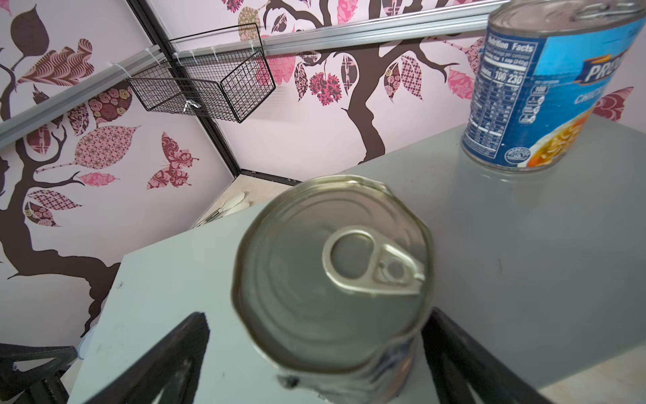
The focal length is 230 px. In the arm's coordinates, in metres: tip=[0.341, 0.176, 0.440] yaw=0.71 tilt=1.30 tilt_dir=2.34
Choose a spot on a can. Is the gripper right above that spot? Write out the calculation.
Can: at (557, 45)
Spot straight below the gripper: (338, 368)
Offset right in the picture ≈ 0.169 m
Offset up in the picture ≈ 0.126 m
Picture right, in the arm's axes = (cos(yaw), sin(yaw)) = (cos(0.71), sin(0.71)) = (0.758, 0.652)
Picture up, in the arm's axes = (-sin(yaw), cos(yaw)) = (-0.652, 0.758)
Move = offset right × picture right + offset up × picture up = 0.169 × (0.758, 0.652) + 0.126 × (-0.652, 0.758) = (0.046, 0.206) m
Goal = tip + move = (0.341, 0.176) + (0.046, 0.206) = (0.387, 0.382) m
Length of the move = √(0.046² + 0.206²) = 0.211 m
Lined up (within 0.02 m)? 0.211 ≥ 0.02, so no
